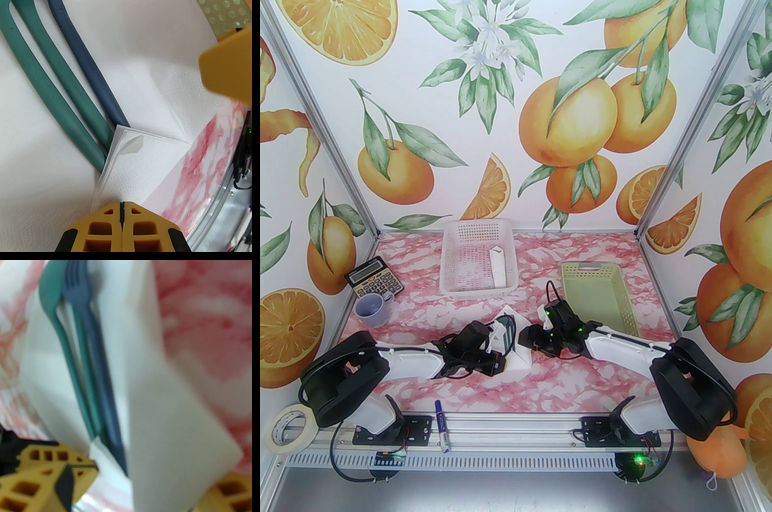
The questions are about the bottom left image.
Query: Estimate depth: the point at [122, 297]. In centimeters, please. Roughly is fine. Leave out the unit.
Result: 10
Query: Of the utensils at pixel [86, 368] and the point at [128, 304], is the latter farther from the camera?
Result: No
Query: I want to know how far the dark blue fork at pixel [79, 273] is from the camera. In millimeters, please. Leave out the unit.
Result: 99
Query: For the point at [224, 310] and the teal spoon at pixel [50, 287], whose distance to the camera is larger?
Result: teal spoon at pixel [50, 287]
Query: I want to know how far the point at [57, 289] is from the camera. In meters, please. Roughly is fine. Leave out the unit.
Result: 0.12
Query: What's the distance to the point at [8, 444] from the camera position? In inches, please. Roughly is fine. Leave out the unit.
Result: 6
